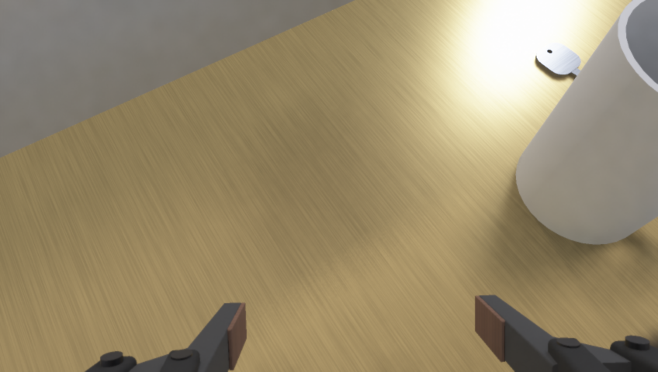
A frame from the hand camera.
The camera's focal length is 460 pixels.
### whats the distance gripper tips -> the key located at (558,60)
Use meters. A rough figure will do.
0.26 m

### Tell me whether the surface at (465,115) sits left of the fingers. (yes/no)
no

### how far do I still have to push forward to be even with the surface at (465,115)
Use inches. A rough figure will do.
6 in

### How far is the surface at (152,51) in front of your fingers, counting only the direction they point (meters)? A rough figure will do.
0.29 m

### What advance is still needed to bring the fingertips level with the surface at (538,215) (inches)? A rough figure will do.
4 in

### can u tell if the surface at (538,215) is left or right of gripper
right

